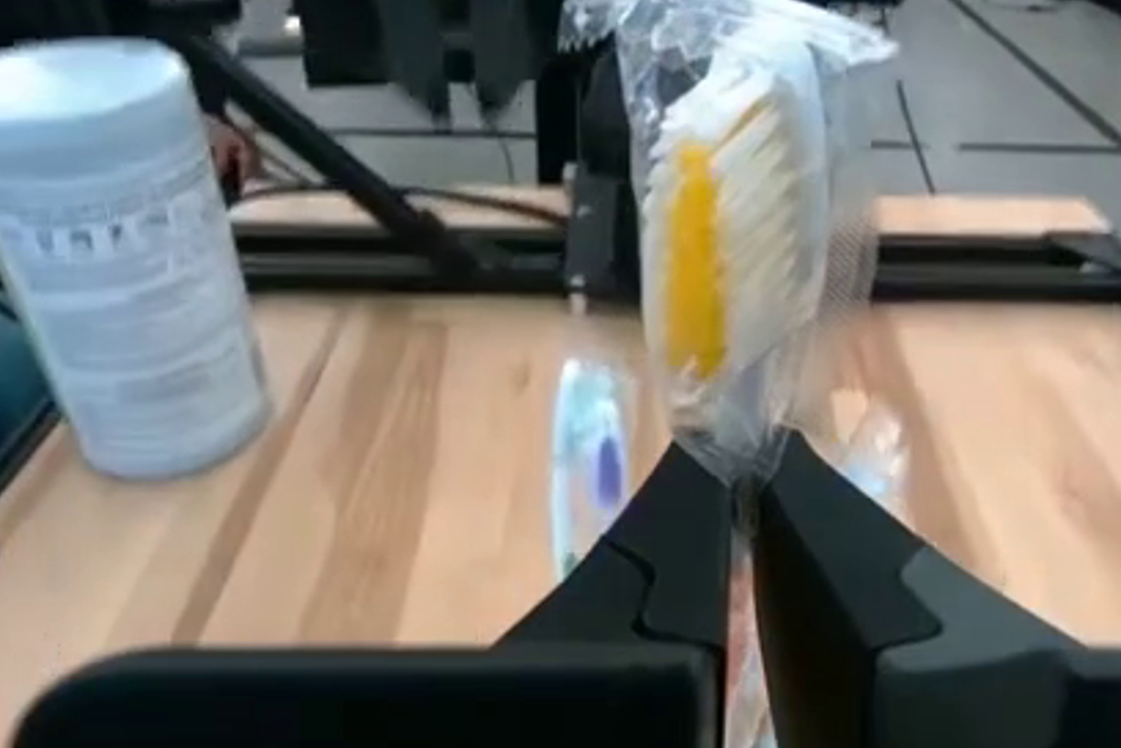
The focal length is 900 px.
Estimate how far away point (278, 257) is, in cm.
67.9
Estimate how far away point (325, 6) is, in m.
0.222
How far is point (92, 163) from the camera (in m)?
0.399
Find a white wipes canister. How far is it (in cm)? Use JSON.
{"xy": [67, 116], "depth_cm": 38.8}
